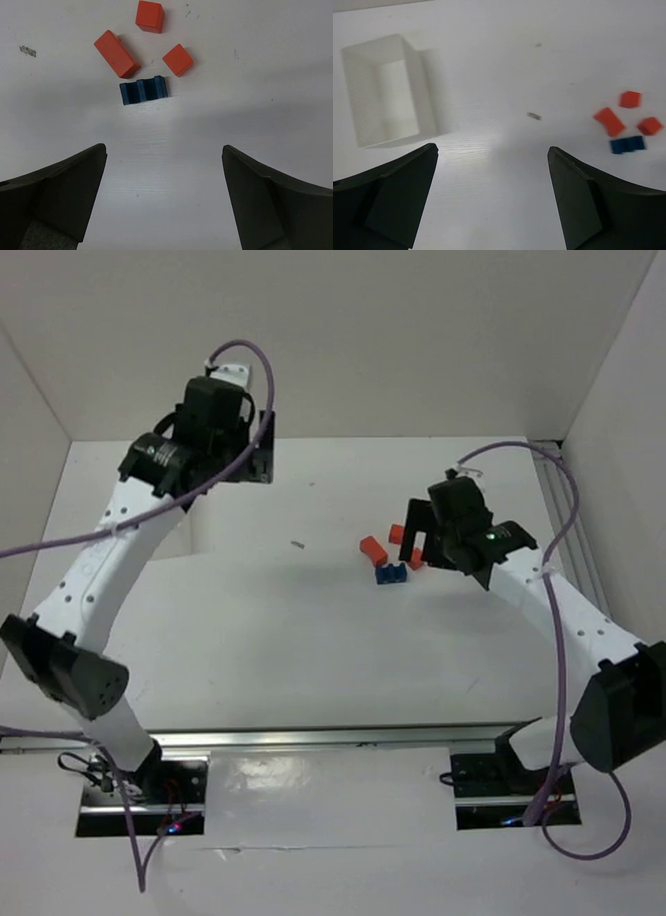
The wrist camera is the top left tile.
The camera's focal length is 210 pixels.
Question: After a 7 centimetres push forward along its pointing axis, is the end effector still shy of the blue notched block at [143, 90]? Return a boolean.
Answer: true

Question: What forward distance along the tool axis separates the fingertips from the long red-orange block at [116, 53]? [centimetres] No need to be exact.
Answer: It's 16 centimetres.

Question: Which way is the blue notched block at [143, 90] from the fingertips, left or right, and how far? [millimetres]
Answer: It comes to 32 millimetres to the left.

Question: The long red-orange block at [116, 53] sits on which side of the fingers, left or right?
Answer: My answer: left.

